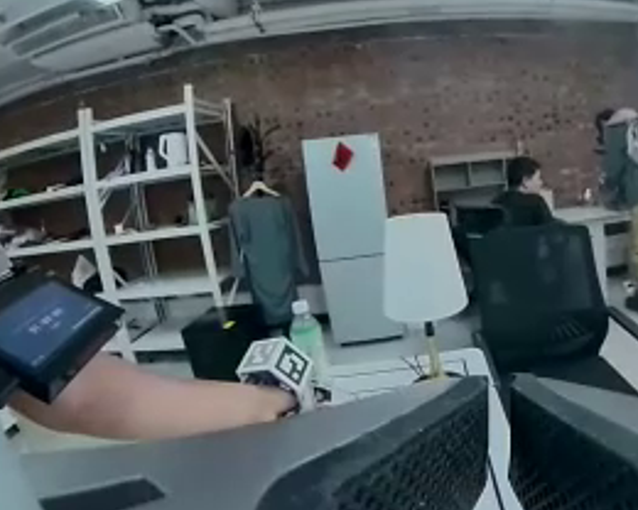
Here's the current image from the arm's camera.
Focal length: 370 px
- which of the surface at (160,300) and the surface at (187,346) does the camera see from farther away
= surface at (160,300)
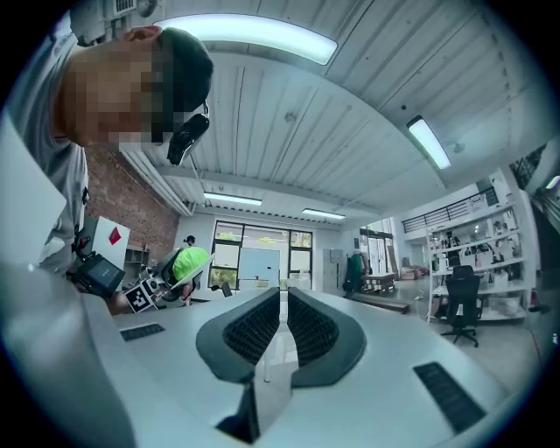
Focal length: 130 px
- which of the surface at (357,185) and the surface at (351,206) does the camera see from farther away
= surface at (351,206)
